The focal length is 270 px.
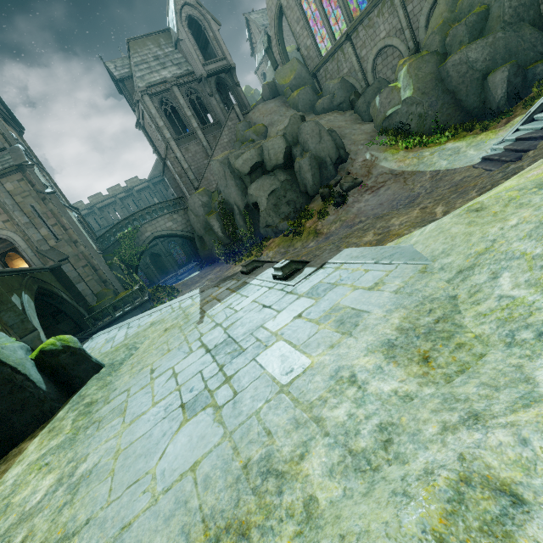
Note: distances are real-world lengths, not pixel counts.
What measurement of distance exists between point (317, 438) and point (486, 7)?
2207cm

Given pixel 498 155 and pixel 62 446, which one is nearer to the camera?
pixel 62 446

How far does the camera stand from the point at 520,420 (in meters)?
1.72

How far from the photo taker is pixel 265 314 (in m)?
5.90

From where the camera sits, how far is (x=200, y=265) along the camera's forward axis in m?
30.9

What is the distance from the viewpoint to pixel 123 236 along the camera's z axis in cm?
2509

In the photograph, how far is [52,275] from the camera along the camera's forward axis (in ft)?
59.3

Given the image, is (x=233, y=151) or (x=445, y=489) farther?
(x=233, y=151)

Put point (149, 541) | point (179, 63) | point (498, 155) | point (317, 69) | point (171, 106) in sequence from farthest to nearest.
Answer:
point (171, 106) > point (179, 63) > point (317, 69) > point (498, 155) > point (149, 541)

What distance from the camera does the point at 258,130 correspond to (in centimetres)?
2691

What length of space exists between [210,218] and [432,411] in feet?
79.6

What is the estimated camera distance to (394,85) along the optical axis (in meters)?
18.4

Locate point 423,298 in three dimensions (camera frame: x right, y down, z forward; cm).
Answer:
(208, 36, 371)

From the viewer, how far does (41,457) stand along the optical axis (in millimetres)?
5012

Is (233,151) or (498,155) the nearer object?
(498,155)

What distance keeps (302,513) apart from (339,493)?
33 cm

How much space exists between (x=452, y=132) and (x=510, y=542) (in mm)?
19659

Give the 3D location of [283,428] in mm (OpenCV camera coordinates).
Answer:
(131, 1680, 2898)

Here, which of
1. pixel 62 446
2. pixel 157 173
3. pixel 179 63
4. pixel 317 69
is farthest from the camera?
pixel 157 173

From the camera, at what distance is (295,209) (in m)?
20.2

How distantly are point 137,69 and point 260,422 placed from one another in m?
37.1

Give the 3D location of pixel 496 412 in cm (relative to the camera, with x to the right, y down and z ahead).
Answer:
(156, 98, 189)

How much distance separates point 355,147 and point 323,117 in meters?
6.88
